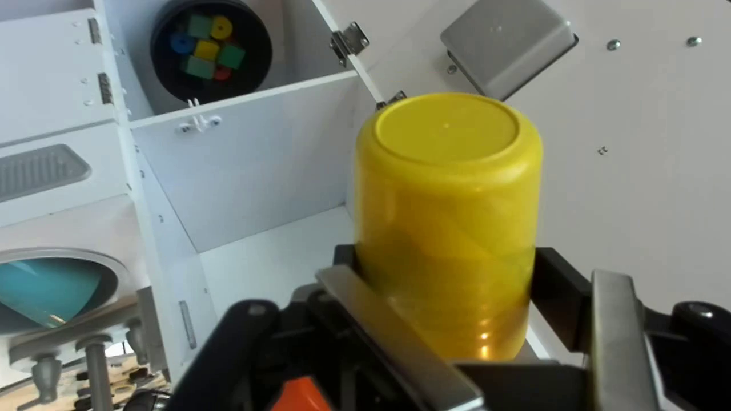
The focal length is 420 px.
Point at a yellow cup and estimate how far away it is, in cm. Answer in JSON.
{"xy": [450, 150], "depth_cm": 11.7}
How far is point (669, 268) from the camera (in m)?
0.296
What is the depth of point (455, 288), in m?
0.124
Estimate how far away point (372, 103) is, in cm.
47.0
